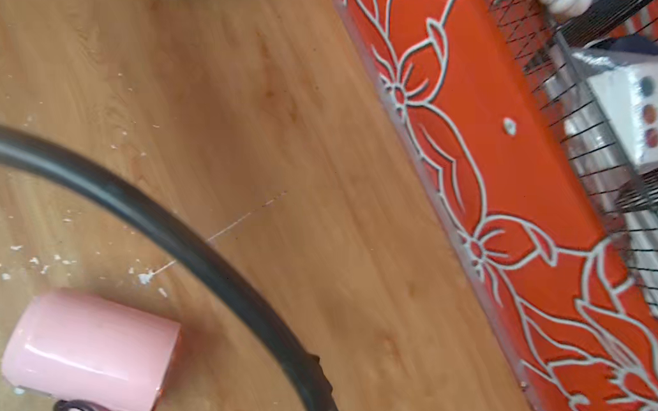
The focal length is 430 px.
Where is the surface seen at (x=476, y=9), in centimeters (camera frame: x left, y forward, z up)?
(-16.8, 48.5, 20.7)

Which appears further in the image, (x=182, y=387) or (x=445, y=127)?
(x=445, y=127)

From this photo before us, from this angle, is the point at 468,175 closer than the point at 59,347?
No

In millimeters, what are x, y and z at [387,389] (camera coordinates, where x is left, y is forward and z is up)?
(-67, 480, -194)

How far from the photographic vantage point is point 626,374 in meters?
0.472

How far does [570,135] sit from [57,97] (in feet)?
1.509

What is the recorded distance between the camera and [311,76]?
0.566 m

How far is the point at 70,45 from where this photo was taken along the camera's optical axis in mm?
454

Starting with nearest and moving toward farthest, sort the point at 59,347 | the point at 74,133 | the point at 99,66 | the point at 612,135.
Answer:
the point at 612,135 < the point at 59,347 < the point at 74,133 < the point at 99,66

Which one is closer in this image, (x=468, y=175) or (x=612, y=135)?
(x=612, y=135)

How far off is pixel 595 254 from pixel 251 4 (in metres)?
0.499

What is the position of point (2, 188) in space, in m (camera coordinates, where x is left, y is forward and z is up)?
(0.292, 0.393, 0.014)

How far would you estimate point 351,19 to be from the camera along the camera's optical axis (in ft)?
2.116

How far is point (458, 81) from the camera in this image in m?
0.532

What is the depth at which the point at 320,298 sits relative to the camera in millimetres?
481

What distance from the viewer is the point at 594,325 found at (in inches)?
19.14

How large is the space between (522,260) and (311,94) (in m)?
0.335

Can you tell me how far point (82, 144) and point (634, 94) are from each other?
1.519 ft

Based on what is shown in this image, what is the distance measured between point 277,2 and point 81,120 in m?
0.289

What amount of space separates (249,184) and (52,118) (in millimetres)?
198

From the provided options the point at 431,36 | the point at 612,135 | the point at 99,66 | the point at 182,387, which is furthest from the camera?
the point at 431,36

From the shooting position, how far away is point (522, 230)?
1.718ft

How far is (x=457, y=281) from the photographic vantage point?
564mm
